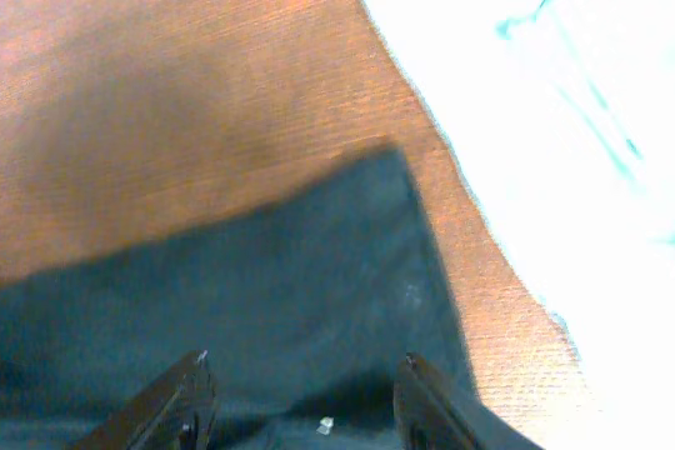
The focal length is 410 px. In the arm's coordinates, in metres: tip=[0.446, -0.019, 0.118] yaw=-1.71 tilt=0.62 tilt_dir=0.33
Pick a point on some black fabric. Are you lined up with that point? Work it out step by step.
Black fabric: pixel (299, 288)
Spot straight below the gripper: (377, 317)
Gap right in the image ≈ -0.044 m
Gap up in the image ≈ 0.015 m
Image right, in the arm's axes = (cos(yaw), sin(yaw)) = (cos(-1.71), sin(-1.71)) = (-0.139, -0.990)
Image up, in the arm's axes = (-sin(yaw), cos(yaw)) = (0.990, -0.139)
Move = gap right · image right + gap up · image up = -0.044 · (-0.139, -0.990) + 0.015 · (0.990, -0.139) = (0.021, 0.041) m
New position = tip + move = (0.446, -0.019) + (0.021, 0.041) = (0.467, 0.022) m
Distance to move = √(0.021² + 0.041²) = 0.046 m
Lined up (within 0.02 m)? 0.046 ≥ 0.02, so no
